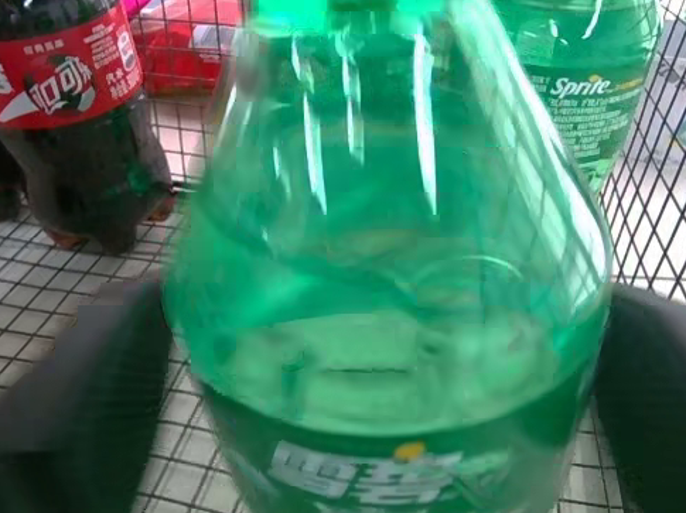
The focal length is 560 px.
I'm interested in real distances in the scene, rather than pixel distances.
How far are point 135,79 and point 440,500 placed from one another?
20.9 centimetres

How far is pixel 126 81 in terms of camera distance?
0.717 feet

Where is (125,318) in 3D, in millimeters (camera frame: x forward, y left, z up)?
(72, 28, -8)

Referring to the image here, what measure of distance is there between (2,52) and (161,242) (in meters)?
0.105

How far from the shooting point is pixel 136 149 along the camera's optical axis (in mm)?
240

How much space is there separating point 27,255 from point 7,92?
0.090 metres

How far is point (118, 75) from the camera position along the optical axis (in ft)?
0.700

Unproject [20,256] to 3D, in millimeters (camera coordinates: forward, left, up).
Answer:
(255, 152, 0)

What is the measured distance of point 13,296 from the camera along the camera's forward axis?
0.235 metres

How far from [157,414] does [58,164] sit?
0.577ft

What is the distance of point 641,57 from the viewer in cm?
17.2

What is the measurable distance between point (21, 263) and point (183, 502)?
151 millimetres

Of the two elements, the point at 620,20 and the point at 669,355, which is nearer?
the point at 669,355

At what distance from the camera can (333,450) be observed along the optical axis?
0.064 meters

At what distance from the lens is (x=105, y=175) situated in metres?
0.233

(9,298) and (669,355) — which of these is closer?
(669,355)

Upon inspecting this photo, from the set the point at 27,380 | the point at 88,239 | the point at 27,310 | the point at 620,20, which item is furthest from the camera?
the point at 88,239

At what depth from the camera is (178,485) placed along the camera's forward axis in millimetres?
168

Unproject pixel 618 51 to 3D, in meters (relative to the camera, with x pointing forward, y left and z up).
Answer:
(0.167, -0.082, 0.061)

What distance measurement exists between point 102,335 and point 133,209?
0.644 feet

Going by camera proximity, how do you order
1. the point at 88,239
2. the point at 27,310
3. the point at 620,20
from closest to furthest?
the point at 620,20
the point at 27,310
the point at 88,239

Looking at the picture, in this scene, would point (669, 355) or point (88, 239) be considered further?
point (88, 239)

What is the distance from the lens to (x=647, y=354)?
0.074 m
